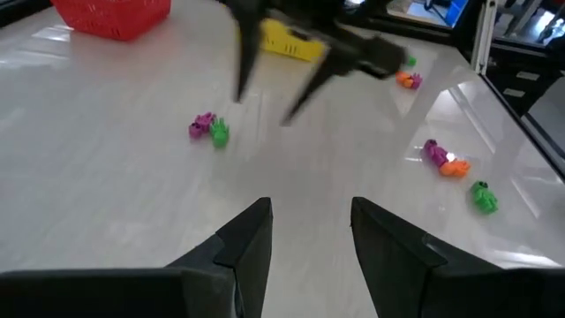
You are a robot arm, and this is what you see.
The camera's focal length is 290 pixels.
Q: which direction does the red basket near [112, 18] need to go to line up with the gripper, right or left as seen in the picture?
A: Right.
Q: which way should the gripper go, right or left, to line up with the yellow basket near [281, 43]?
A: Left.
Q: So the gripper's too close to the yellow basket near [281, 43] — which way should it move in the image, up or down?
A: Down.
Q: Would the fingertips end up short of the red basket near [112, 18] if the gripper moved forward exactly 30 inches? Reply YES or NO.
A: NO.
